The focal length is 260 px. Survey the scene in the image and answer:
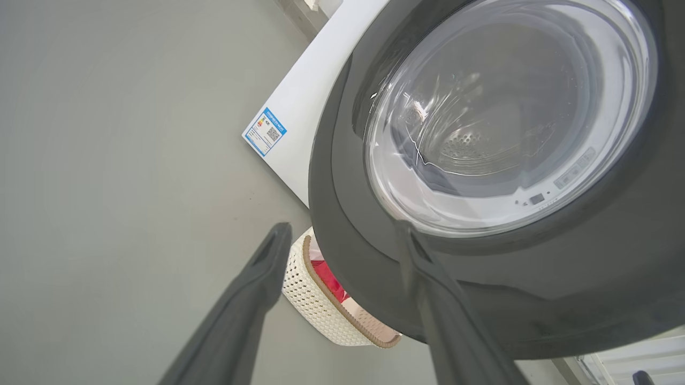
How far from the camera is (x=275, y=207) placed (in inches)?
26.74

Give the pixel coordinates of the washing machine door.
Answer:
(588, 267)

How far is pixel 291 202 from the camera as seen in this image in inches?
28.59

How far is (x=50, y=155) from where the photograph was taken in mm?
383

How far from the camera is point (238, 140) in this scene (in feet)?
2.250
